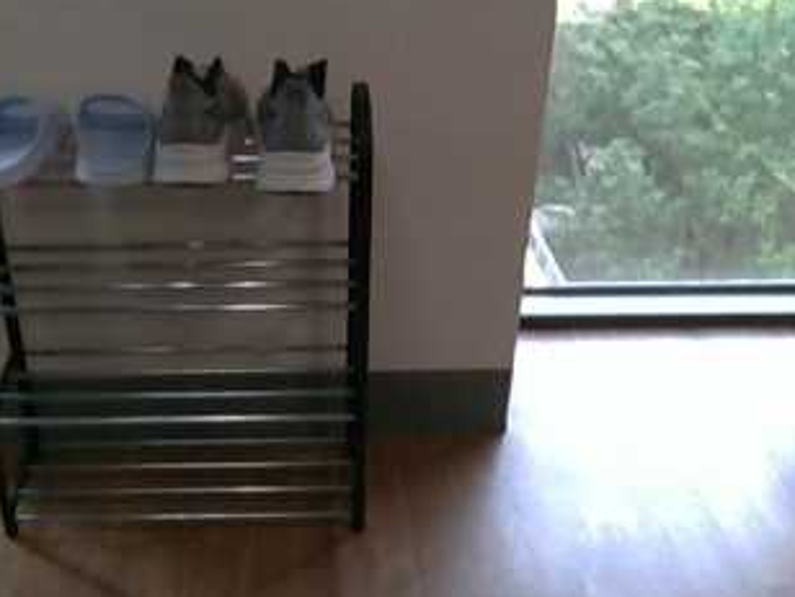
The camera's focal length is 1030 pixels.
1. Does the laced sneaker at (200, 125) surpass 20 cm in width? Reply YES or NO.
NO.
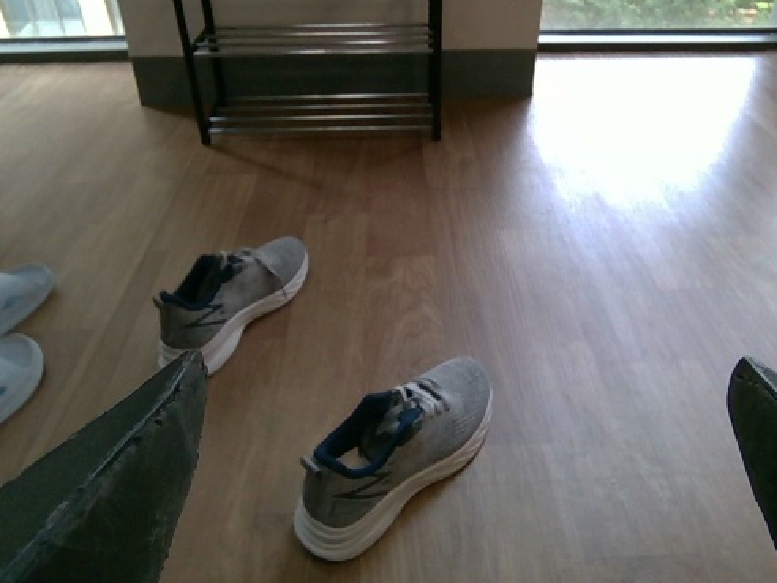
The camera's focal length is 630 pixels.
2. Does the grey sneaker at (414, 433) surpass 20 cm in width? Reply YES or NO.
NO.
